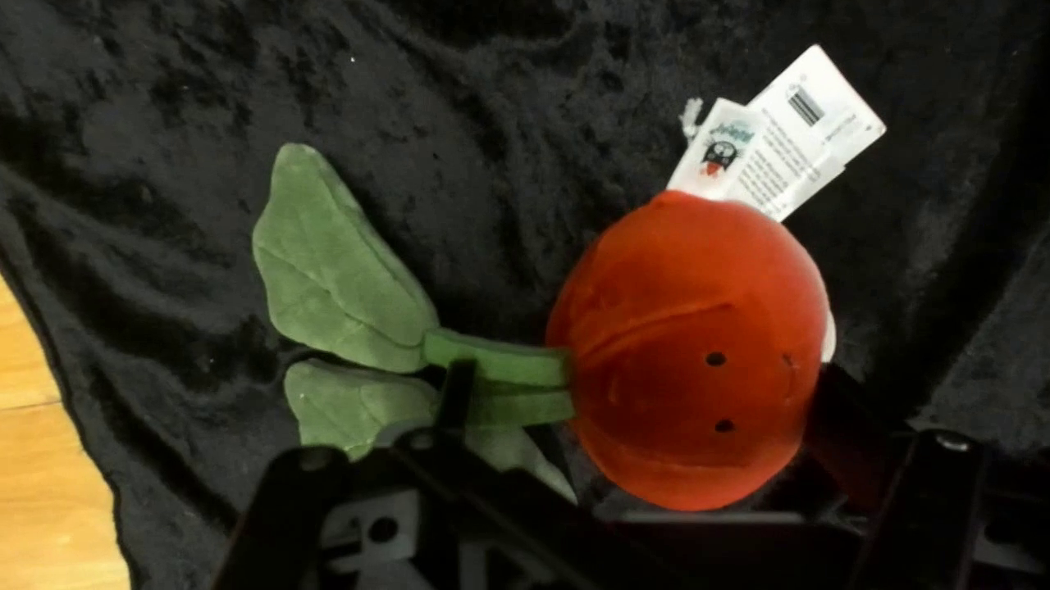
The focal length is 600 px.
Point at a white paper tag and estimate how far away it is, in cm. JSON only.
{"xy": [712, 162], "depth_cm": 17.7}
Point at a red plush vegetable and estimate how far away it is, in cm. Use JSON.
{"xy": [691, 314], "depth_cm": 13.7}
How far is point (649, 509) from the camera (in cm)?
22.1
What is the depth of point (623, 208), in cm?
18.5
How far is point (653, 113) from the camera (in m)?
0.175
